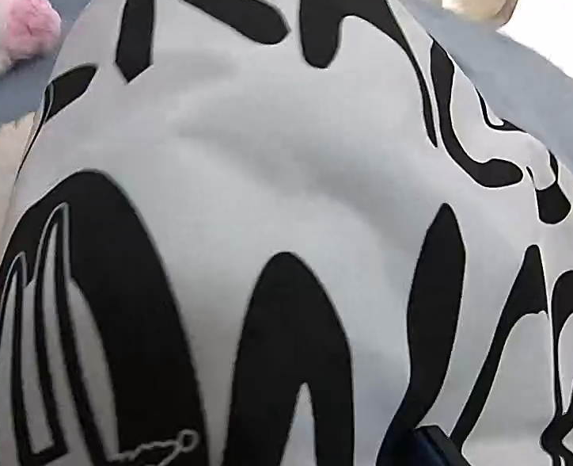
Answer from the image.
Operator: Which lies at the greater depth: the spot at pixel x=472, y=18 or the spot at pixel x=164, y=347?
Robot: spot at pixel x=472, y=18
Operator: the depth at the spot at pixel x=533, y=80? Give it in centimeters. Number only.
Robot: 71.9
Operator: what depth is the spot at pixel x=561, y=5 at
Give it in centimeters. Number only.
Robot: 85.7
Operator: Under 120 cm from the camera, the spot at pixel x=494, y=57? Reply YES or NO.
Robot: YES.
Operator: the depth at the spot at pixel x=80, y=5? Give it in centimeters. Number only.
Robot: 36.8
